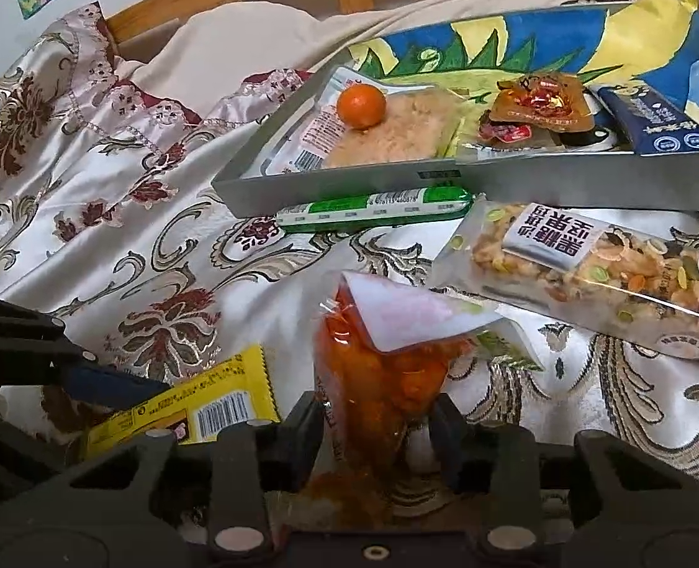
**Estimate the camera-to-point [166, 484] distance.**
~2.9in.

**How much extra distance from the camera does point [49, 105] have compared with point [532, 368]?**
~14.1in.

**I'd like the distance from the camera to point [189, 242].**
~13.5in.

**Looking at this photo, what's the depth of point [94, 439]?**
~7.8in.

